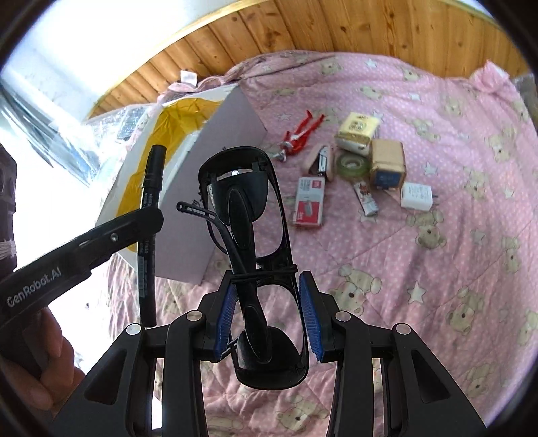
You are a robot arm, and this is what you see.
| 3D dist the white box located at (184, 244) to the red-and-white packet located at (311, 188) | 189 millimetres |
| the red-and-white packet located at (311, 188) breadth | 37 millimetres |
| Distance (the white charger located at (417, 196), the tape roll located at (352, 166)) | 104 millimetres |
